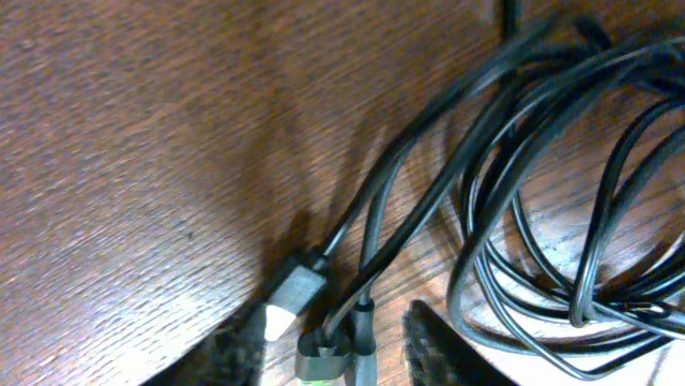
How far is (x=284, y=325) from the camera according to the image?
0.10 m

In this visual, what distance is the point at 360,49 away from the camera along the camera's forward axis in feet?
0.27

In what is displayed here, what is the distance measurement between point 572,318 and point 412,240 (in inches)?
2.43

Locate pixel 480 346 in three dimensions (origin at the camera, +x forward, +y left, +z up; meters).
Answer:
(0.126, -0.050, -0.056)

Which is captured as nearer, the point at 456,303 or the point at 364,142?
the point at 364,142

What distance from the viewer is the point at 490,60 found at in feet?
0.29

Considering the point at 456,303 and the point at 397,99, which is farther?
the point at 456,303

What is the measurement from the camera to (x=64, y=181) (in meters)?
0.08

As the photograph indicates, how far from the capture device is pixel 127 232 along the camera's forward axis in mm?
88

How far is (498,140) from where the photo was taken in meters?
0.09

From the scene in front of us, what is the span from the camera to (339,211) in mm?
97

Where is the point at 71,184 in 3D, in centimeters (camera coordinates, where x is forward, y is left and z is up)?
(8.2, 6.5, 0.2)

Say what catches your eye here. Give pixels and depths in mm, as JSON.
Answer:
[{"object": "silver-tipped plug", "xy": [286, 300], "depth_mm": 97}]

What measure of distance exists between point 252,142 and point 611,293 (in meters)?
0.14

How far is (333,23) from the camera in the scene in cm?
8.0

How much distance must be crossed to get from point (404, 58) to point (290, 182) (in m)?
0.04

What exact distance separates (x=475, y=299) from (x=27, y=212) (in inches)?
5.07
